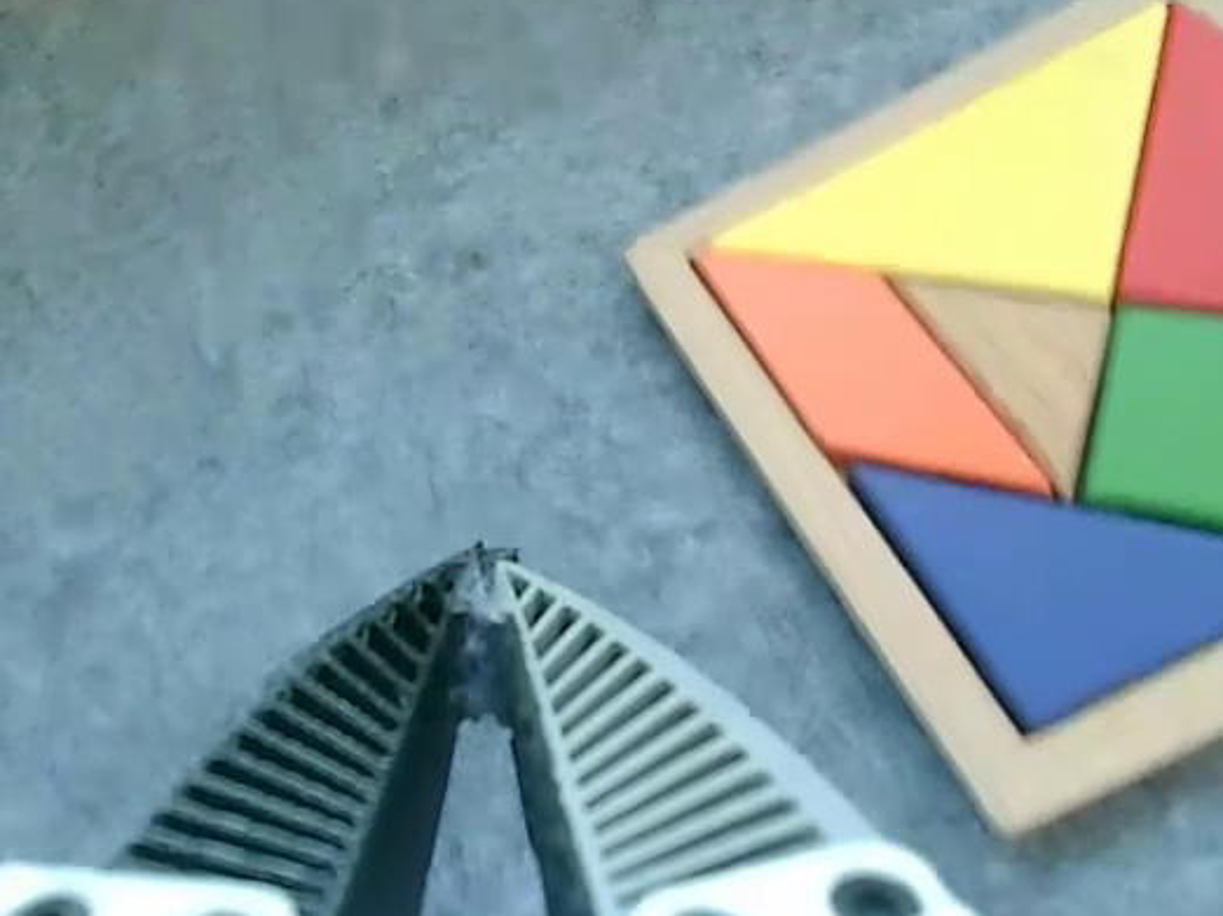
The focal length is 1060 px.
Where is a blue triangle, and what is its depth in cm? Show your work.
Pixel: (1069, 603)
Endpoints: (1024, 730), (1069, 505)
Size in pixels = sqrt((1069 - 1024)^2 + (730 - 505)^2) = 229 px
Real size ≈ 3.4 cm
Distance from the camera = focal length * real size / size in pixels = 1060 * 3.4 / 229 = 15.7 cm
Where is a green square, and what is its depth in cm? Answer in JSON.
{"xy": [1184, 429], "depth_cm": 15.6}
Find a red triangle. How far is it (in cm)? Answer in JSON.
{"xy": [1198, 247], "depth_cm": 16.9}
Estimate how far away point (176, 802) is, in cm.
8.7
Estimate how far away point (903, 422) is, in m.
0.171
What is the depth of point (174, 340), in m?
0.236
